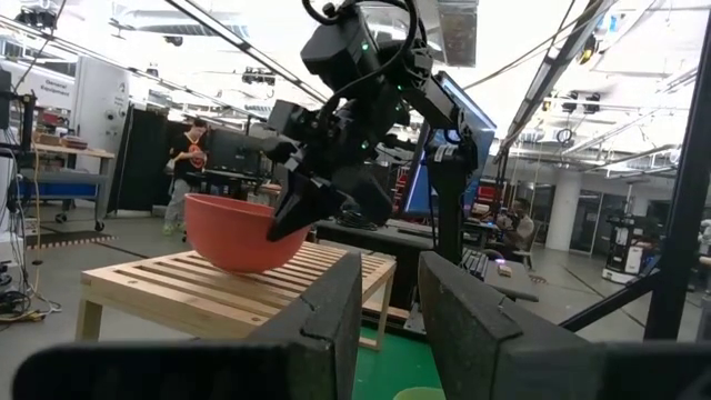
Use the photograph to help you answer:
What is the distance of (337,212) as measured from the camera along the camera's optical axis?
0.379 meters

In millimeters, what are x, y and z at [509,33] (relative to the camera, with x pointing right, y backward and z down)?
(1525, -3608, -1713)

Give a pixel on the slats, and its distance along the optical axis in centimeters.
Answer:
(211, 291), 36.1 centimeters

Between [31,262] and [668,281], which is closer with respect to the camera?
[668,281]

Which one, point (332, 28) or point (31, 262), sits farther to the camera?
point (31, 262)

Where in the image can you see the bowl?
(232, 231)

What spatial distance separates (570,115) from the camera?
4608mm

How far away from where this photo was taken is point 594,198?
465.1cm

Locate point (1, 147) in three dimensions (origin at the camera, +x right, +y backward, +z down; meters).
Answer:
(-2.328, -2.325, -0.366)

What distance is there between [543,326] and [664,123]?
575.1 centimetres

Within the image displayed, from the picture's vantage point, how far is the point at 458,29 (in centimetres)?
349.6

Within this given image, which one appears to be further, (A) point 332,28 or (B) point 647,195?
(B) point 647,195

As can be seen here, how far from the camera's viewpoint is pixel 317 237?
4.223 feet

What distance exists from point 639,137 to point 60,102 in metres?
7.365

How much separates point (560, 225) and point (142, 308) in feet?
17.279

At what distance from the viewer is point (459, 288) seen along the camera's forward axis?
0.079 metres

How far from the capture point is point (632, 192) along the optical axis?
14.897ft

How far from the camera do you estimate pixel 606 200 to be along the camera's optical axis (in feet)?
15.161

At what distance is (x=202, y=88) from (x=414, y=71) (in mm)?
5750
